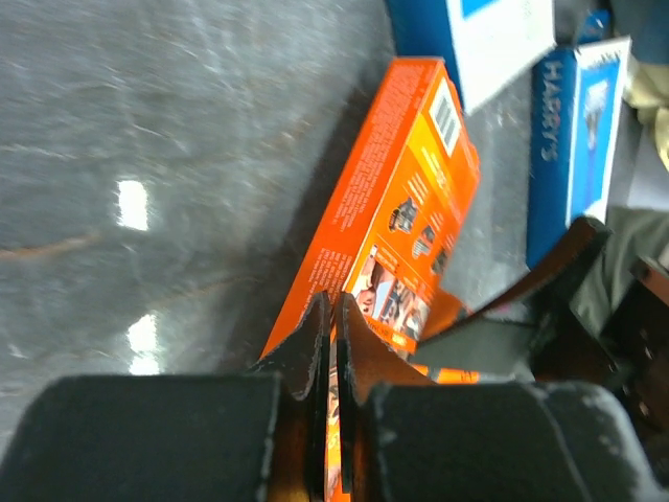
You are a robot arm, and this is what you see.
Q1. If I'm looking through this camera, how far away is point <131, 435>?
A: 32 mm
B: 61 mm
A1. A

Q2. What's the z-distance of point <494, 158> from the camera?
A: 437 mm
B: 623 mm
C: 307 mm
A2. C

Q3. Please determine how far apart point <131, 435> and point <307, 328> are.
A: 115 mm
B: 76 mm
A3. B

Q4. Now determine: point <307, 328> or point <390, 82>, which is farther from the camera?
A: point <307, 328>
B: point <390, 82>
A4. B

Q5. what is distance of point <592, 405> to the camera
A: 19 mm
B: 33 mm
A5. B

Q6. Point <246, 39> nearer to the lens than point <444, 364>?
A: No
B: Yes
A6. B

